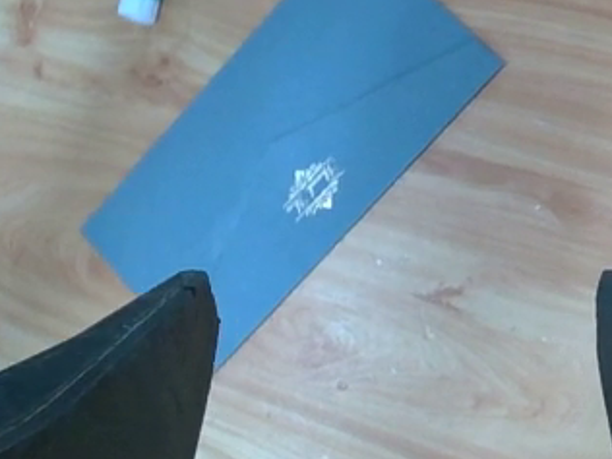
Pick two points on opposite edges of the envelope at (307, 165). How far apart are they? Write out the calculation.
True size: about 10.8 cm
Edges: (213, 78), (361, 215)
Apparent size = sqrt((361 - 213)^2 + (215 - 78)^2) = 202 px
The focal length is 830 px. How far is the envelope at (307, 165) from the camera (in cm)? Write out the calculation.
Depth = focal length * true size / apparent size = 830 * 10.8 / 202 = 44.4 cm
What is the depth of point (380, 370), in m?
0.41
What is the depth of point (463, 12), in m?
0.41
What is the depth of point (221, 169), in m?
0.43
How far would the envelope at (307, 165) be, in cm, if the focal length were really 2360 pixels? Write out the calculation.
Depth = focal length * true size / apparent size = 2360 * 10.8 / 202 = 126.2 cm
